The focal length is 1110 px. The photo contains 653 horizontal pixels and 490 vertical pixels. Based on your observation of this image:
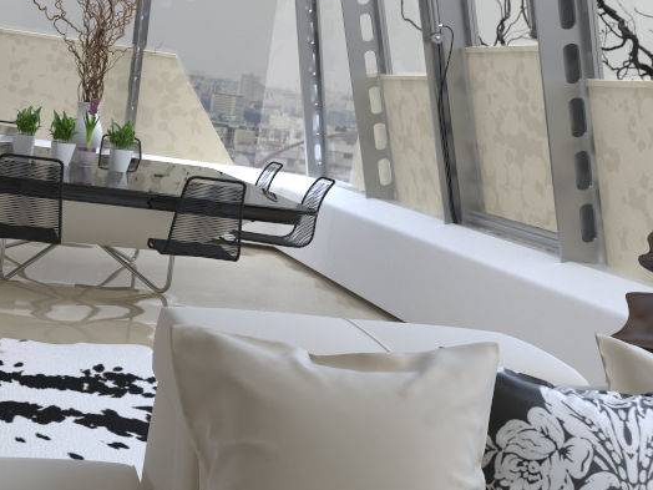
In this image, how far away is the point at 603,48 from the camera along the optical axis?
587cm

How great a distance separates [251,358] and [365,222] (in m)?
6.36

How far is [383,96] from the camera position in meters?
8.92

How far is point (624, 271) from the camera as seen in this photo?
19.7 ft

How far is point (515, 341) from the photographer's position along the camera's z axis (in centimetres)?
276

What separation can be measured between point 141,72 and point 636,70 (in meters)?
5.90

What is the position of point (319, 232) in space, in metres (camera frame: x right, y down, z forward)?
(-0.06, -0.11, 9.24)

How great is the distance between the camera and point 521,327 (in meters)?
5.98

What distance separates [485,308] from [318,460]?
15.3 feet

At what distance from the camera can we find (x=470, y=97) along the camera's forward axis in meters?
7.40

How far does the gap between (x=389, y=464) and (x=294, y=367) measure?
239 mm

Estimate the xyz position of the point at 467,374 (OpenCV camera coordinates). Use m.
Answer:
(0.25, 0.23, 1.98)

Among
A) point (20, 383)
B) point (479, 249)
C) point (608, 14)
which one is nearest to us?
point (20, 383)

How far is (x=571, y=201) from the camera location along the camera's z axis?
609 centimetres

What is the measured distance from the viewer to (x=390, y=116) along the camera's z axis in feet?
29.0

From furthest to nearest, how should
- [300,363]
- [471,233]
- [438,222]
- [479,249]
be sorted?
[438,222] > [471,233] > [479,249] > [300,363]

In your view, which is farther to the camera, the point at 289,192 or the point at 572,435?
the point at 289,192

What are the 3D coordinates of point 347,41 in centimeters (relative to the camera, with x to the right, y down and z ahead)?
(17, -163, 875)

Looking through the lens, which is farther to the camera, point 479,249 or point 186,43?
point 186,43

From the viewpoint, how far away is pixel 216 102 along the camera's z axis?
34.9 feet

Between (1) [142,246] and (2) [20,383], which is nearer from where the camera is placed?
(2) [20,383]

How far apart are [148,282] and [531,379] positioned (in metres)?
5.55

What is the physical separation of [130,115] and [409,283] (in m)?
4.10
